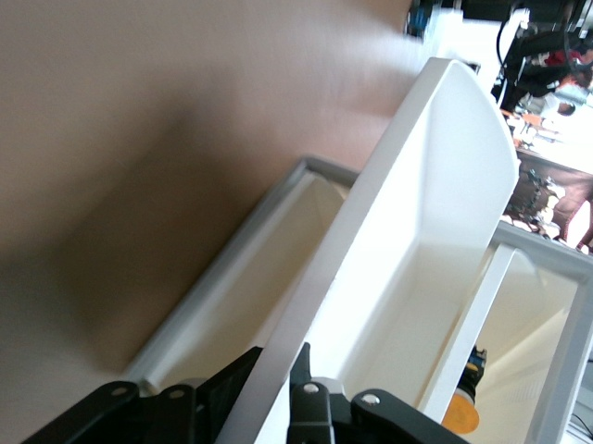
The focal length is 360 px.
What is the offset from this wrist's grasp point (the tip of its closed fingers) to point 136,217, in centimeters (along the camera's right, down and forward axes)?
(-10.3, -6.8, 8.4)

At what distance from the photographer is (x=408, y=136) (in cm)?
16.6

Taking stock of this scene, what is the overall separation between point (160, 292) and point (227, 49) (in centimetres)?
19.8

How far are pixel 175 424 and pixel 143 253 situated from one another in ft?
0.640

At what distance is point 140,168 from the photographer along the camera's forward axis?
234 mm

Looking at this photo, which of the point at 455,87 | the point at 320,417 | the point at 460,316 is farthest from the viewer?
the point at 460,316

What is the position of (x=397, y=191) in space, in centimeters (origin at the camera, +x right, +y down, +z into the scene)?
(6.8, -2.4, 24.9)

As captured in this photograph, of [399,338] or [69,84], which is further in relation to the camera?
[399,338]

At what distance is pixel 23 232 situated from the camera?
0.632 ft

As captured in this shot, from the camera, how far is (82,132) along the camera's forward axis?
19.5 centimetres

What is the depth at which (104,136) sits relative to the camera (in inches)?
8.12

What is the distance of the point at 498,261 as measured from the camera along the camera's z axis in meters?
0.289

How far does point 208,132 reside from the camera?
26.9 centimetres

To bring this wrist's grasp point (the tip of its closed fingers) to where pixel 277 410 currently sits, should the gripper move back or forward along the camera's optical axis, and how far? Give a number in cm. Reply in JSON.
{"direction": "back", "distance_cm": 1.8}

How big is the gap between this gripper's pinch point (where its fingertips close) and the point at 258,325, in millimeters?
173

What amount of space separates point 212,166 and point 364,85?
25.0 cm

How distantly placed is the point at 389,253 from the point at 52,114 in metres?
0.238

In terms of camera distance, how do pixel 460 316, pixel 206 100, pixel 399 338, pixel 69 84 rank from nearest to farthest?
pixel 69 84 < pixel 206 100 < pixel 460 316 < pixel 399 338

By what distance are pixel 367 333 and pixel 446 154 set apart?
15.9cm

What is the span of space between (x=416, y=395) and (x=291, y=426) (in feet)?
0.717

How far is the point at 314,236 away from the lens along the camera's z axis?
35.8 cm

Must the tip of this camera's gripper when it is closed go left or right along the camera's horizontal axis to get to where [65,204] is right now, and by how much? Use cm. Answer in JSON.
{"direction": "left", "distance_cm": 12.4}

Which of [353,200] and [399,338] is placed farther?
[399,338]

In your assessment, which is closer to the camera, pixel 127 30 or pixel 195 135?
pixel 127 30

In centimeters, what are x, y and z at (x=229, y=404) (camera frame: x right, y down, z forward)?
(-2.1, 5.5, 10.9)

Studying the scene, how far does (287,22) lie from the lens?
287 millimetres

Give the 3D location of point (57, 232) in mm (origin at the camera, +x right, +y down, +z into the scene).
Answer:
(-141, 4, 208)
